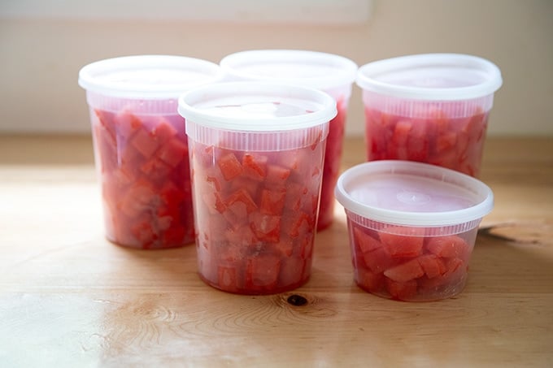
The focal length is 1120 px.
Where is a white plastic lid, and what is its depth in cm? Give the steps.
Pixel: (256, 106)
Edges: (180, 105), (336, 110)
Size in pixels = sqrt((336 - 180)^2 + (110 - 105)^2) = 156 px
Real size ≈ 11.7 cm
Depth = focal length * real size / size in pixels = 1120 * 11.7 / 156 = 84.0 cm
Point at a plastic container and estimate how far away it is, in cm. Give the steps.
Pixel: (255, 181)
Edges: (254, 293), (257, 82)
Size in pixels = sqrt((257 - 254)^2 + (293 - 82)^2) = 211 px
Real size ≈ 15.4 cm
Depth = focal length * real size / size in pixels = 1120 * 15.4 / 211 = 81.7 cm
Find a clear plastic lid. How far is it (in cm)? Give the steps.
Pixel: (413, 194)
Edges: (337, 186), (493, 202)
Size in pixels = sqrt((493 - 337)^2 + (202 - 186)^2) = 157 px
Real size ≈ 12.1 cm
Depth = focal length * real size / size in pixels = 1120 * 12.1 / 157 = 86.3 cm
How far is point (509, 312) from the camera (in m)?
0.81
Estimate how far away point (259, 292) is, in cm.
83.5
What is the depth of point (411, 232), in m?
0.81
